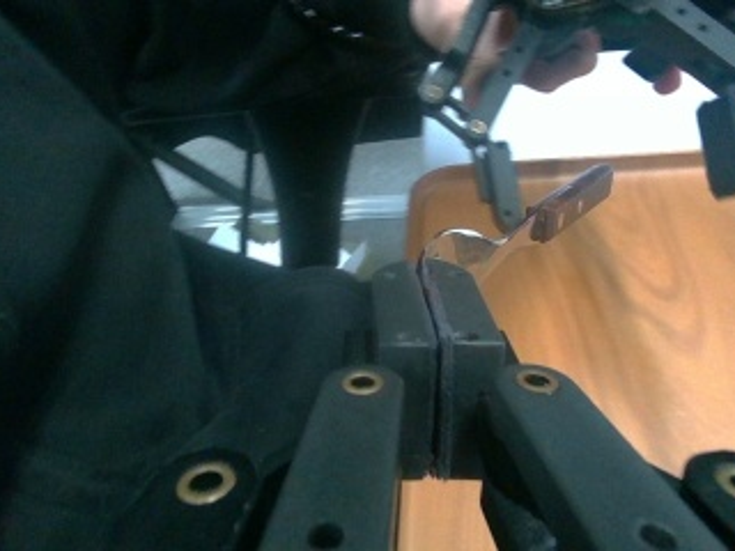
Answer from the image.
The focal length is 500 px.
Which one's further back, point [513, 129] or point [228, 389]?
(1) point [513, 129]
(2) point [228, 389]
Answer: 1
Can you tell how far point [288, 88] is from the camera?
(1) 268.2 centimetres
(2) 143.4 centimetres
(3) 76.7 centimetres
(4) 41.0 centimetres
Answer: 4
Now find how far point [283, 340] is from point [469, 26].
(1) 18.1 centimetres
(2) 8.9 centimetres
(3) 36.9 centimetres
Answer: 1
From where this photo was taken, how far away is point [283, 340]?
(1) 48.8 centimetres
(2) 27.9 centimetres
Answer: 2
How far is point [492, 278] from me, looking through this camera?
(1) 15.3 centimetres
(2) 28.9 centimetres
(3) 54.7 centimetres
Answer: 2
Point [469, 26] and point [435, 418]: which of them is farther from the lens?
(1) point [469, 26]
(2) point [435, 418]
Answer: 1
